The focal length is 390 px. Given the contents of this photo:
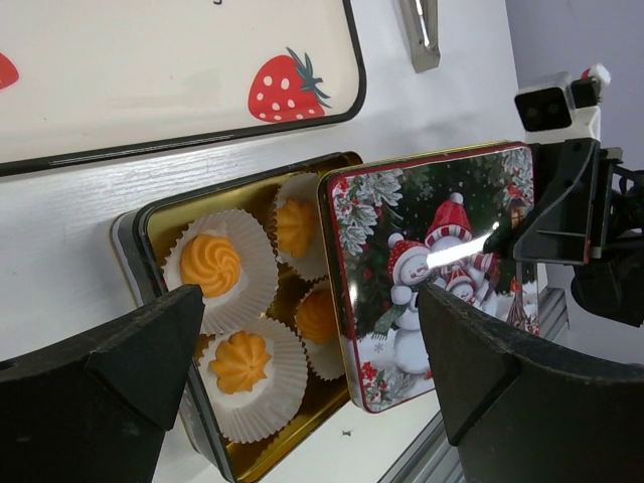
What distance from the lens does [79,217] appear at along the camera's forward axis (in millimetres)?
216

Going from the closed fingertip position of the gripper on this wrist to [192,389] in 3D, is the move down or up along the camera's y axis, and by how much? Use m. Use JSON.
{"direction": "down", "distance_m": 0.060}

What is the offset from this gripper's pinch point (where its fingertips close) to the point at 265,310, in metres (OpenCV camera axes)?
(-0.034, 0.026, 0.112)

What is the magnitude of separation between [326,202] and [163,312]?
141 mm

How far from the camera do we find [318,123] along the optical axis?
12.58 inches

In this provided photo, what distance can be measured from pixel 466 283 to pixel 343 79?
0.210 m

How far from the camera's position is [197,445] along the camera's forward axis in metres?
0.246

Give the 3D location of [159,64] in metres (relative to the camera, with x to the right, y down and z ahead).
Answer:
(-0.104, -0.115, 0.246)

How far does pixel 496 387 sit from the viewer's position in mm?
82

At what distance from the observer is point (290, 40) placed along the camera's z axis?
1.039 ft

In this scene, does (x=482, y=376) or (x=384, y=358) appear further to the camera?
(x=384, y=358)

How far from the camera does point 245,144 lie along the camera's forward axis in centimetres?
28.8

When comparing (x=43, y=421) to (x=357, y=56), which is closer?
(x=43, y=421)

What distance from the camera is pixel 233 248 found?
26.4 centimetres

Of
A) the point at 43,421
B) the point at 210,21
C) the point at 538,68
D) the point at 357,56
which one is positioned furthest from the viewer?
the point at 538,68

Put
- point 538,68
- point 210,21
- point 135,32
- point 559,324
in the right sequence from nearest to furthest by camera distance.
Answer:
point 135,32, point 210,21, point 538,68, point 559,324

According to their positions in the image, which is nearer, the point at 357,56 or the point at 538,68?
the point at 357,56

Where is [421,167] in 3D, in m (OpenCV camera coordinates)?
(0.063, -0.052, 0.257)

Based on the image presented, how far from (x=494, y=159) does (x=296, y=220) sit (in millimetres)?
150

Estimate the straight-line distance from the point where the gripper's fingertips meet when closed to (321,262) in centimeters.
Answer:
15.6

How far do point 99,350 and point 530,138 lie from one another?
381 mm

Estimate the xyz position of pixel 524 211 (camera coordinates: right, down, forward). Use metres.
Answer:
(0.151, -0.027, 0.296)

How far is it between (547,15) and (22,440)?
0.796 metres

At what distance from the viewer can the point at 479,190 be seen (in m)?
0.277

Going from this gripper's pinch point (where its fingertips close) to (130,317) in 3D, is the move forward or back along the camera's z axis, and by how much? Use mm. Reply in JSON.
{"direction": "back", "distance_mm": 43}

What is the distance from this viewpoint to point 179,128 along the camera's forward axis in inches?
9.99

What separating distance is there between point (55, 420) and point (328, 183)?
0.187m
